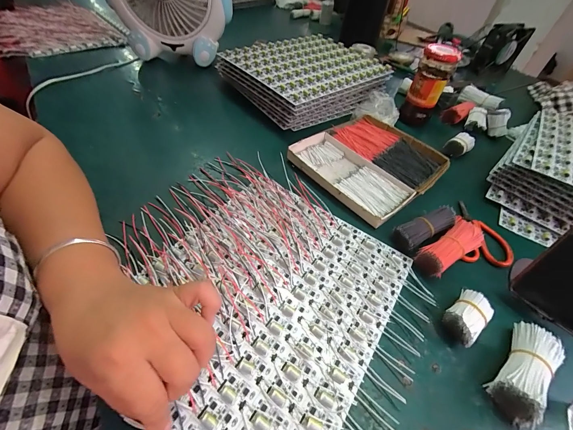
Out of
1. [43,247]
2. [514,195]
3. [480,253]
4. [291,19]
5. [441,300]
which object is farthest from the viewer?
[291,19]

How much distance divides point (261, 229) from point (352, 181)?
0.16m

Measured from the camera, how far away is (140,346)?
0.581ft

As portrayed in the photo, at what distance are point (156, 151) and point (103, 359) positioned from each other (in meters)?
0.36

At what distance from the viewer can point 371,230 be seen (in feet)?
1.20

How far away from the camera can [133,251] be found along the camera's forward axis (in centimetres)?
31.0

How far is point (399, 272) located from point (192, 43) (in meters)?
0.65

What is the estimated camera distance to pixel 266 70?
0.52 meters

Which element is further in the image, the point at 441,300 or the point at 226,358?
the point at 441,300

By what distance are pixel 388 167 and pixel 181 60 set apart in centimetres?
58.7

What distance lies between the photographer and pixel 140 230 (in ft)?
1.09

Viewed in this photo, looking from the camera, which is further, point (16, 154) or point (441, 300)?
point (441, 300)

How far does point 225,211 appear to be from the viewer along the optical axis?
1.171 ft

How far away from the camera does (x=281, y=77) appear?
50.7 centimetres

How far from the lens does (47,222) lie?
23.6cm

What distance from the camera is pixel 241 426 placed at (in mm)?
222

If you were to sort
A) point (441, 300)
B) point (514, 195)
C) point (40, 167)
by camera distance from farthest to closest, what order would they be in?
point (514, 195), point (441, 300), point (40, 167)

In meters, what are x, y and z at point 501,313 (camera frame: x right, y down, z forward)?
(0.237, 0.108, 0.303)

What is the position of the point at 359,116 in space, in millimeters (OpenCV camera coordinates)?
(140, -187, 525)

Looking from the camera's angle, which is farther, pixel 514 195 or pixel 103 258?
pixel 514 195

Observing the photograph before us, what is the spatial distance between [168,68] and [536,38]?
188.8 cm

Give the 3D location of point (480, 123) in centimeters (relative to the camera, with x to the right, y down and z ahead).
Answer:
(38.3, -18.0, 54.2)

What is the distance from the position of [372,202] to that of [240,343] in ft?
0.83
